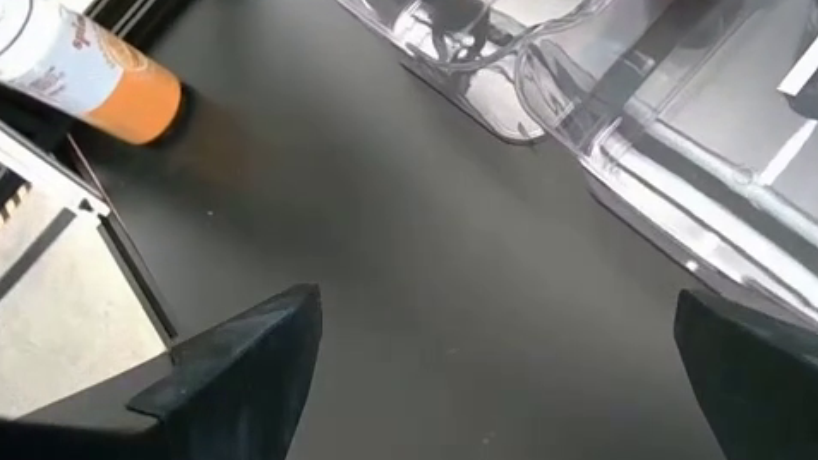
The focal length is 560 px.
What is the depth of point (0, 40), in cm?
33.8
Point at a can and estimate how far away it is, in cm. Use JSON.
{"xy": [40, 43], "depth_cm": 34.3}
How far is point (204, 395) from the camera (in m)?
0.065
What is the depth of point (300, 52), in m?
0.426
